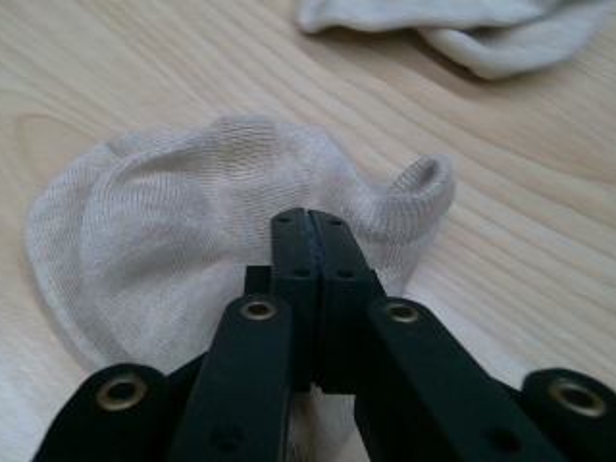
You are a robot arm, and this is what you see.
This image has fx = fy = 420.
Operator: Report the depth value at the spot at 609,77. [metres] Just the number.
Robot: 0.175
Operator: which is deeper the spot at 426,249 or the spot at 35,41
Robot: spot at 35,41
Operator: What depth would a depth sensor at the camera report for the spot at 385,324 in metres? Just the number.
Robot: 0.069
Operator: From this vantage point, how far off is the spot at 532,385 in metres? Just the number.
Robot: 0.061
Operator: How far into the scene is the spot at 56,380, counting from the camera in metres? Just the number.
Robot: 0.093
